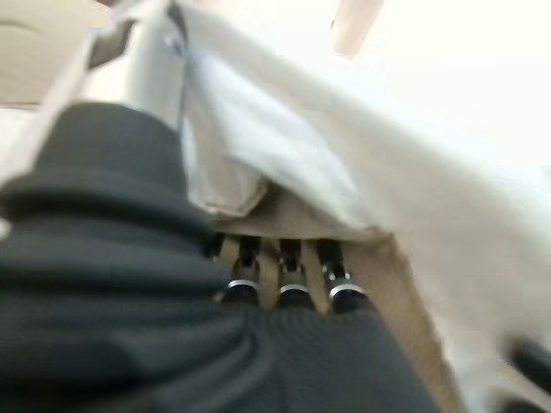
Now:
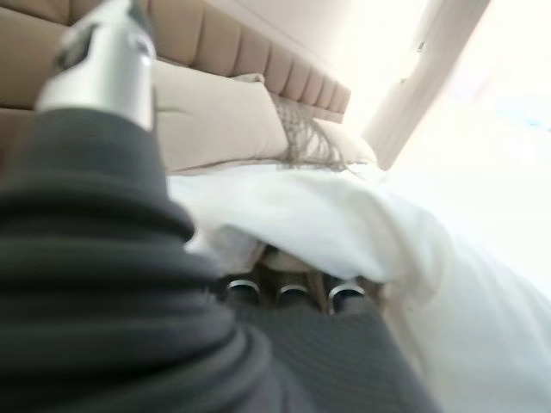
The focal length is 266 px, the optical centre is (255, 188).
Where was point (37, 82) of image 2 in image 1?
out of view
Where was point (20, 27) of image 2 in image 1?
out of view
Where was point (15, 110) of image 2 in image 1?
out of view
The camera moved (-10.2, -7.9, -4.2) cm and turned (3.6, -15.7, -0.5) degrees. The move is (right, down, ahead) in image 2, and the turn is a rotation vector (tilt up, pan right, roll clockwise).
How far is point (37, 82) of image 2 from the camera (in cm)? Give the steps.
Same point in image 1: out of view, so can't triangulate
Estimated depth ≈ 65.1 cm
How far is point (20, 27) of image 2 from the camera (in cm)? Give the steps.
Same point in image 1: out of view, so can't triangulate
Estimated depth ≈ 59.8 cm
